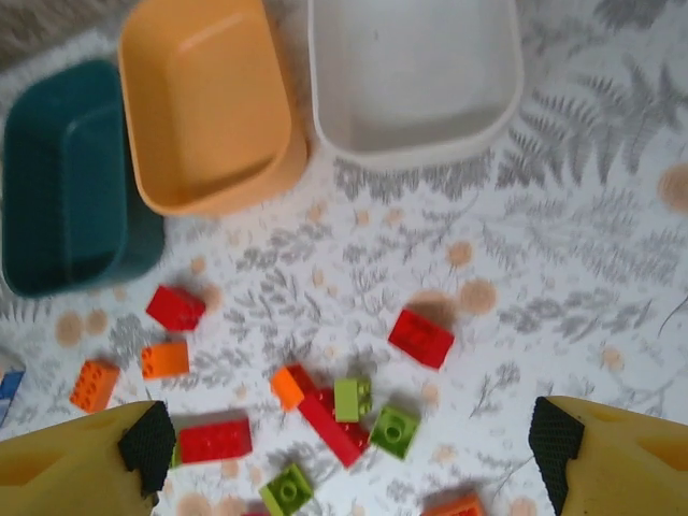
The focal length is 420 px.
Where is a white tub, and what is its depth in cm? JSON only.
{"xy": [416, 80], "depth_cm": 38.9}
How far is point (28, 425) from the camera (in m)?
0.47
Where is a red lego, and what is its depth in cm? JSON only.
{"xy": [345, 438], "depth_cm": 32.9}
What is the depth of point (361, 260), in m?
0.38
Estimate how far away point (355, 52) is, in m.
0.41
